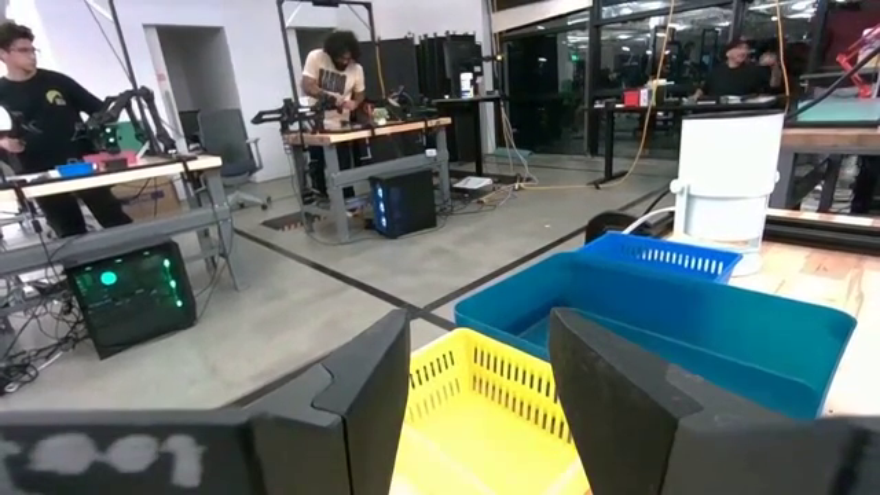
(1) For alignment with the yellow bin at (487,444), how much vertical motion in the tool frame does the gripper need? [millimetres]
Solution: down: 177
(2) Does the yellow bin lie on the left-hand or right-hand side of the gripper?
Solution: right
(3) how far forward along the gripper's axis is the yellow bin relative to the finger tips
[millimetres] Number only.
Solution: 150
